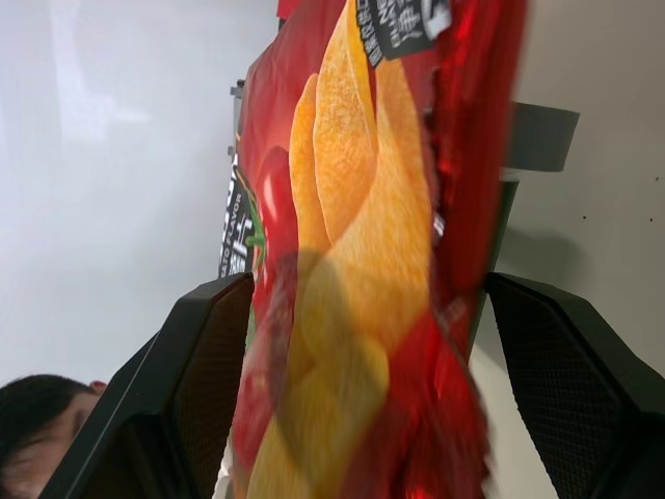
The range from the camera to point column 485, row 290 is 100 millimetres.
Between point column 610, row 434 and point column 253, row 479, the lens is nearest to point column 610, row 434.
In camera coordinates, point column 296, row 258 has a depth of 105 millimetres.
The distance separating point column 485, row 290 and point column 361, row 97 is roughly 54 millimetres.
